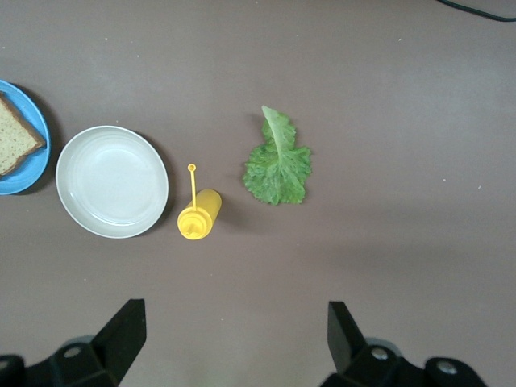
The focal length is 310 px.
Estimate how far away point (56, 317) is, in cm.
62.2
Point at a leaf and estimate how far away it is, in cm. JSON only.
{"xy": [278, 167], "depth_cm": 52.9}
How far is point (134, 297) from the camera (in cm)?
60.9
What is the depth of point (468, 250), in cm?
57.2
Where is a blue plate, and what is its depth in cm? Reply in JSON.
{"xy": [24, 176], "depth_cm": 55.0}
